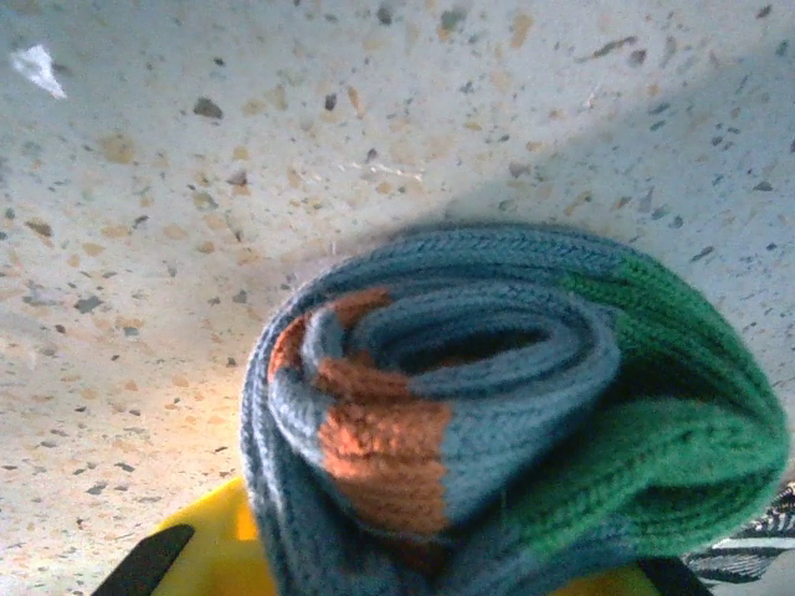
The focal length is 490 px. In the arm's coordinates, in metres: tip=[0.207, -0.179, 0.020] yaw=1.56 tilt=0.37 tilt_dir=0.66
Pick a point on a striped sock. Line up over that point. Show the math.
Striped sock: at (745, 560)
Where the gripper would land: (388, 413)
Gap right in the picture ≈ 0.175 m
Gap up in the picture ≈ -0.173 m
Picture right, in the arm's axes = (cos(yaw), sin(yaw)) = (cos(1.56), sin(1.56)) = (0.011, 1.000)
Picture up, in the arm's axes = (-sin(yaw), cos(yaw)) = (-1.000, 0.011)
Move = gap right × picture right + gap up × picture up = 0.175 × (0.011, 1.000) + (-0.173) × (-1.000, 0.011) = (0.175, 0.173) m
Goal = tip + move = (0.207, -0.179) + (0.175, 0.173) = (0.382, -0.006) m
Length of the move = √(0.175² + 0.173²) = 0.246 m
Lined up before the move (within 0.02 m)? 0.246 ≥ 0.02, so no
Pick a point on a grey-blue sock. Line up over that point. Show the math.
Grey-blue sock: at (497, 411)
Where the gripper would land: (388, 413)
Gap right in the picture ≈ 0.008 m
Gap up in the picture ≈ 0.040 m
Picture right, in the arm's axes = (cos(yaw), sin(yaw)) = (cos(1.56), sin(1.56)) = (0.011, 1.000)
Picture up, in the arm's axes = (-sin(yaw), cos(yaw)) = (-1.000, 0.011)
Move = gap right × picture right + gap up × picture up = 0.008 × (0.011, 1.000) + 0.040 × (-1.000, 0.011) = (-0.040, 0.008) m
Goal = tip + move = (0.207, -0.179) + (-0.040, 0.008) = (0.167, -0.171) m
Length of the move = √((-0.040)² + 0.008²) = 0.041 m
Lined up before the move (within 0.02 m)? 0.041 ≥ 0.02, so no
